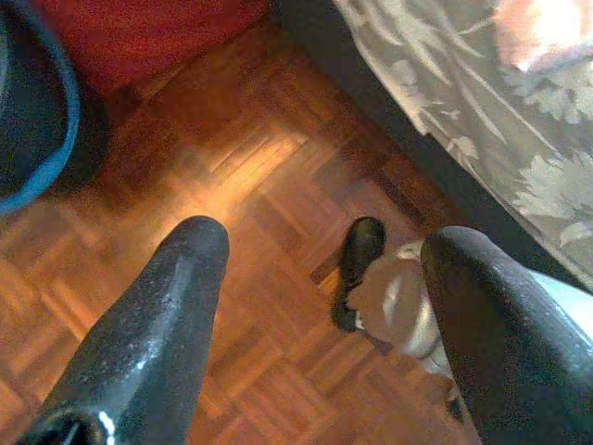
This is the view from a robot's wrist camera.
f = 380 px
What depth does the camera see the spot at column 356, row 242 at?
Estimated at 0.64 meters.
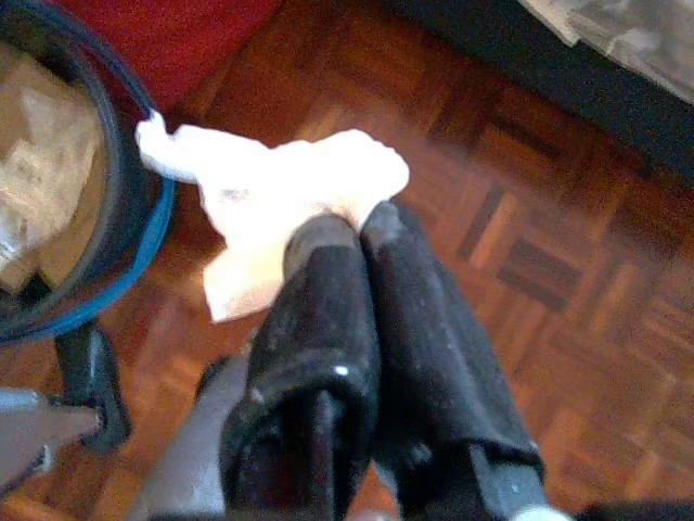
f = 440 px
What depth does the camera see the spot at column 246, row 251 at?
Estimated at 0.11 meters.
